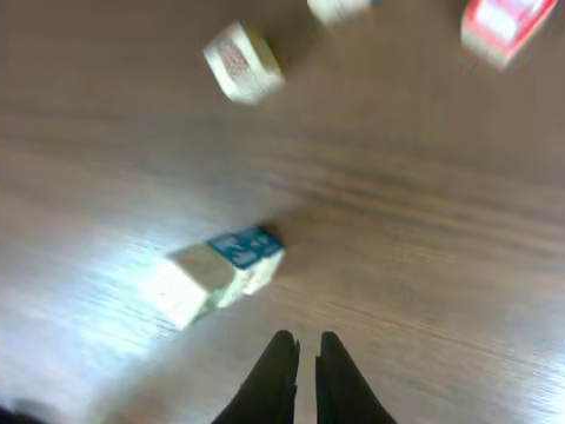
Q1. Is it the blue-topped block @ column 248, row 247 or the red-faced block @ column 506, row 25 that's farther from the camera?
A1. blue-topped block

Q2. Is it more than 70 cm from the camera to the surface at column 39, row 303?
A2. No.

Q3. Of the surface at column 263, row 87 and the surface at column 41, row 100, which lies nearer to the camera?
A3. surface at column 263, row 87

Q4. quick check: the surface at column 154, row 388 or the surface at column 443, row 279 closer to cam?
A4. surface at column 443, row 279

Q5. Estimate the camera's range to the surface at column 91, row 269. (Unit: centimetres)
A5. 36.1

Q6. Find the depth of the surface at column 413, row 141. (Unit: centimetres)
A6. 22.3

